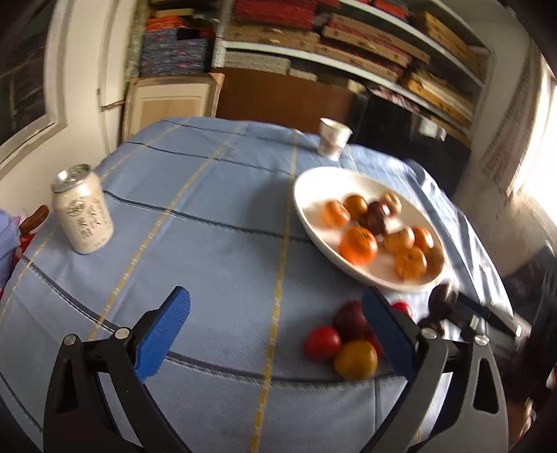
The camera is 18.4 centimetres above the table.
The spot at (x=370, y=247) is 4.2 centimetres above the table.
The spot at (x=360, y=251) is 3.6 centimetres above the table.
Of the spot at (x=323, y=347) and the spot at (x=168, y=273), the spot at (x=323, y=347) is higher.
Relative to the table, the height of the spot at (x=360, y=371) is 2.6 centimetres.
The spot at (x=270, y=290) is 0.0 centimetres above the table.
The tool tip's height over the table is 7.0 centimetres.
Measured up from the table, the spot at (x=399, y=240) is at 3.7 centimetres.
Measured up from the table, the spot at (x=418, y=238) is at 4.0 centimetres.
